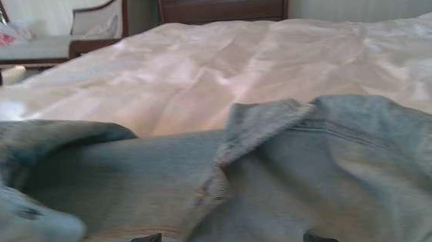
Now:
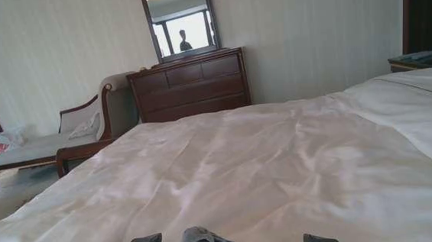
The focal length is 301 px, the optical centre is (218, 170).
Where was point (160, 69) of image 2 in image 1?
out of view
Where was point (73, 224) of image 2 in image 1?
[94, 97]
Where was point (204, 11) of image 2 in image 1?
out of view
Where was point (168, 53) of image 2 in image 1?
out of view
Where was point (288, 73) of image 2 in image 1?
[333, 5]
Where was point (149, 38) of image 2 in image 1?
out of view
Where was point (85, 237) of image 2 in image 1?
[109, 110]
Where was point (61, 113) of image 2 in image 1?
[74, 12]
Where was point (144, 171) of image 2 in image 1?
[181, 58]
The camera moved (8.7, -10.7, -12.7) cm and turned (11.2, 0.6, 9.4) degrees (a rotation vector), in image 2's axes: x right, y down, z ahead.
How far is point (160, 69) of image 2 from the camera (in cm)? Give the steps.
Match in image 1: out of view, so can't triangulate
Depth by eye ≈ 294.8 cm
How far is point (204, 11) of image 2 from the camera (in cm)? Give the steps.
Match in image 1: out of view, so can't triangulate
Depth by eye ≈ 311.9 cm
